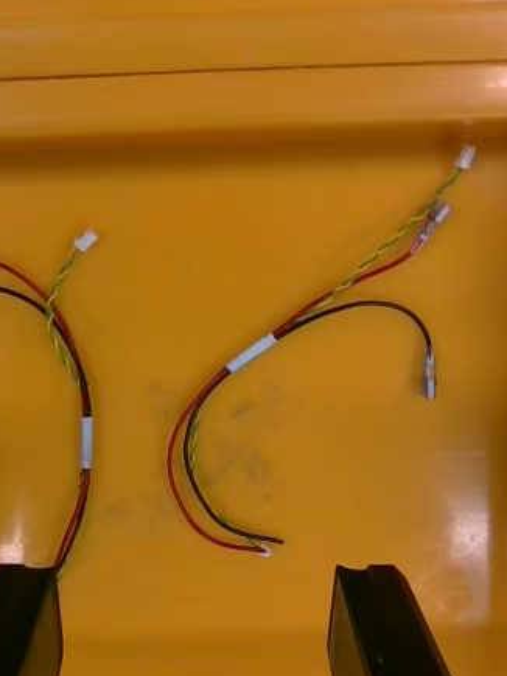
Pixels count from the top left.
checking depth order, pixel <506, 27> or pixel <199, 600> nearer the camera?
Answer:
Pixel <506, 27>.
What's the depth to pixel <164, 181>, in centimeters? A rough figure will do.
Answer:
Roughly 23 cm.
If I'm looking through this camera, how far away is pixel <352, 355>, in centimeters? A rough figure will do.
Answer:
Roughly 26 cm.
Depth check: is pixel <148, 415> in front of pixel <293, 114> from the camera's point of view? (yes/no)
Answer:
No.
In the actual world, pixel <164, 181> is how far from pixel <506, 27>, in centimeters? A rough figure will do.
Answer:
Roughly 12 cm.
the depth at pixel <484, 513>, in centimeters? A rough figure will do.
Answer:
Roughly 29 cm.
